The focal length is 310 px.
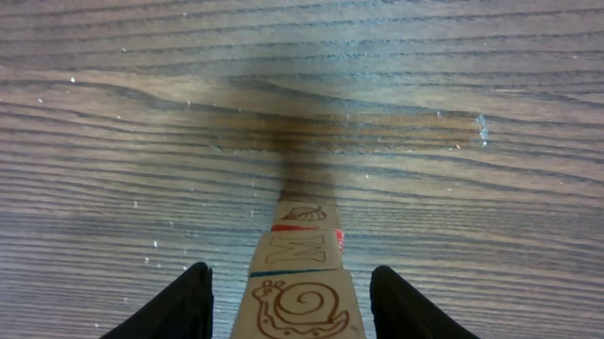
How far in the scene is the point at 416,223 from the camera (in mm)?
153

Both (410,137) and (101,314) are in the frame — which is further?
(101,314)

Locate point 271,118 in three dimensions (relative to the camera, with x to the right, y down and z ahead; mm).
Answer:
(-13, -24, 144)

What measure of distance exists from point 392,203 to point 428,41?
3.03 inches

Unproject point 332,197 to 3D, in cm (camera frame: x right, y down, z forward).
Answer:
(1.6, 1.4, 15.2)

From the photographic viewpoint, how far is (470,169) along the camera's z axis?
14.7 centimetres

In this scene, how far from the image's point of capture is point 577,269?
156 mm

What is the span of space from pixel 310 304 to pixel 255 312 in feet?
0.043

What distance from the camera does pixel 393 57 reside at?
138mm

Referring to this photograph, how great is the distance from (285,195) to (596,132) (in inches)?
5.89

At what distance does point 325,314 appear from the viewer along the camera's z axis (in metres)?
0.070

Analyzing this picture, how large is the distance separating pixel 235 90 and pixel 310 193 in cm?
6.1

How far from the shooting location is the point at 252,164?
0.149m

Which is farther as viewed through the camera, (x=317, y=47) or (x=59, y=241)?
(x=59, y=241)

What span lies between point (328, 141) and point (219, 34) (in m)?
0.070

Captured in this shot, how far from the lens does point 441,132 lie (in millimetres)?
144

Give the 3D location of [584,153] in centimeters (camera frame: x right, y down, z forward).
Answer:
(13.6, -0.7, 14.4)

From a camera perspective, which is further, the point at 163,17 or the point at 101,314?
the point at 101,314

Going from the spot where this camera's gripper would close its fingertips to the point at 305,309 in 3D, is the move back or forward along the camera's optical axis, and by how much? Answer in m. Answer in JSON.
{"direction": "back", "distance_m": 0.023}

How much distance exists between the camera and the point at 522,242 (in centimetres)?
15.4

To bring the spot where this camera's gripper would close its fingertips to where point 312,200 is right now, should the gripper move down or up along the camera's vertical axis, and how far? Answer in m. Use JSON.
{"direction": "up", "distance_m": 0.019}

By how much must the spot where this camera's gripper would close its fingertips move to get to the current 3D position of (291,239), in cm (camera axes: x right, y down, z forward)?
(-0.3, -1.0, 1.3)

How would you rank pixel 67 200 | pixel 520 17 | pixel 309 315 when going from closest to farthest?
1. pixel 309 315
2. pixel 520 17
3. pixel 67 200

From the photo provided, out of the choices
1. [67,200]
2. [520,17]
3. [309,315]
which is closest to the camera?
[309,315]

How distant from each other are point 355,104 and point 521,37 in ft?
0.258

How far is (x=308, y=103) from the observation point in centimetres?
14.3

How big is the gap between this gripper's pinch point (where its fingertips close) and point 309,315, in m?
0.026
